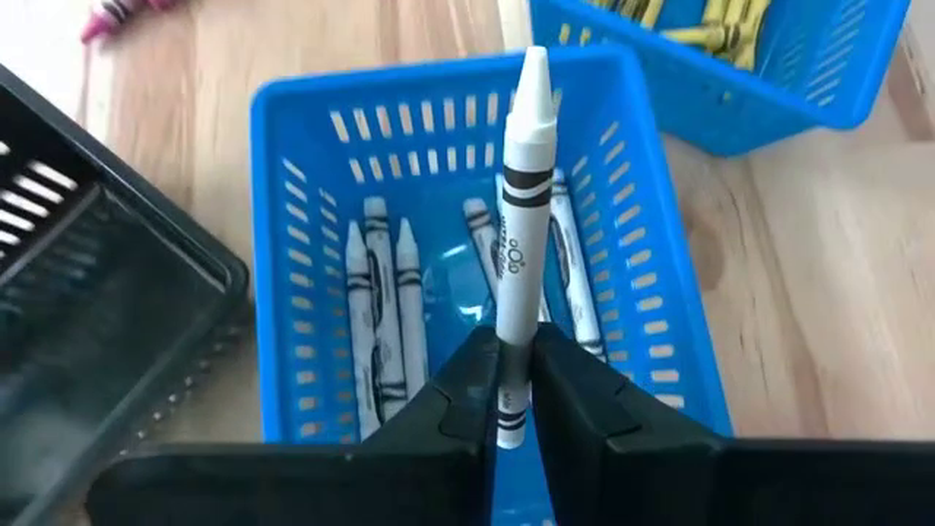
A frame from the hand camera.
Lining my fingers up with the black basket @ (88, 263) takes a sideways move of 0.156 m to the left.
The approach depth from the fingertips to the black basket @ (88, 263) is about 0.071 m.
Measured from the fingertips, the white crayon @ (517, 219) is 0.041 m away.
